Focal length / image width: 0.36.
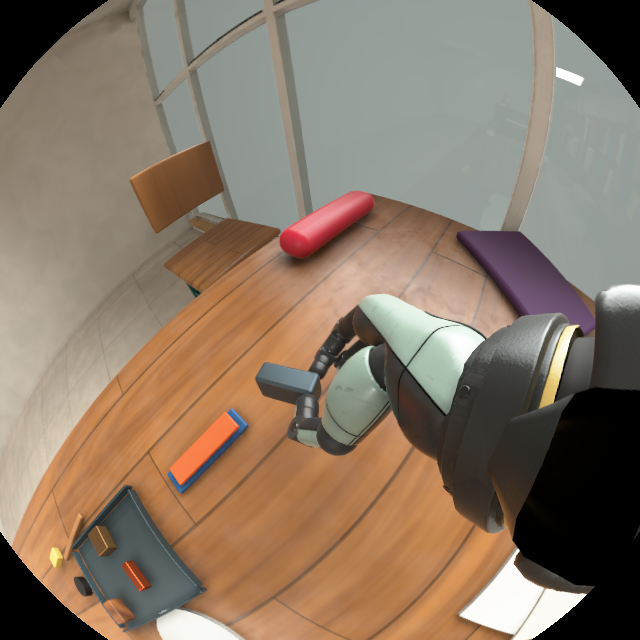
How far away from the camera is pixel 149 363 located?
30.5 centimetres

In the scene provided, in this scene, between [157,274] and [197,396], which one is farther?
[157,274]

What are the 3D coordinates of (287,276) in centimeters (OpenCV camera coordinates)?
(-5.6, -7.5, 39.1)

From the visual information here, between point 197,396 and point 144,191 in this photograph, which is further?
point 144,191

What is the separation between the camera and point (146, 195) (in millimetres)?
728

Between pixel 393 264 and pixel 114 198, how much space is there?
2.602 metres

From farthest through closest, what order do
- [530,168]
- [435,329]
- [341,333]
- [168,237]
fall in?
[168,237], [530,168], [341,333], [435,329]

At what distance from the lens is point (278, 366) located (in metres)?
0.175

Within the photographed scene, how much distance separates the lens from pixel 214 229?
1.127 metres

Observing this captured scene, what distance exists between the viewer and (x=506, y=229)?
47.4 centimetres

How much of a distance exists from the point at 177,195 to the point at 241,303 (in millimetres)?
952

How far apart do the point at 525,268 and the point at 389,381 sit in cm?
48.1

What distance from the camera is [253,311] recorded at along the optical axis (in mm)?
349

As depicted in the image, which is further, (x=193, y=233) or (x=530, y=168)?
(x=193, y=233)

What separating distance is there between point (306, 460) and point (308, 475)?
0.017m

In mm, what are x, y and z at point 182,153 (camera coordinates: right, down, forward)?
(-655, -793, 760)

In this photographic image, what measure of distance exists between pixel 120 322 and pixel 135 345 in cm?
45.7

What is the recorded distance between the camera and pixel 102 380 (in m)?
1.142

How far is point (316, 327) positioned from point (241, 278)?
184 mm

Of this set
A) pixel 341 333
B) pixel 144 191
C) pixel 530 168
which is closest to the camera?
pixel 341 333

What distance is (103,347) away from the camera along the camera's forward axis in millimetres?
1339

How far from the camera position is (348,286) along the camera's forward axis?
1.185 feet

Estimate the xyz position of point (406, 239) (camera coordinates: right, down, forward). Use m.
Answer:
(0.177, -0.165, 0.432)
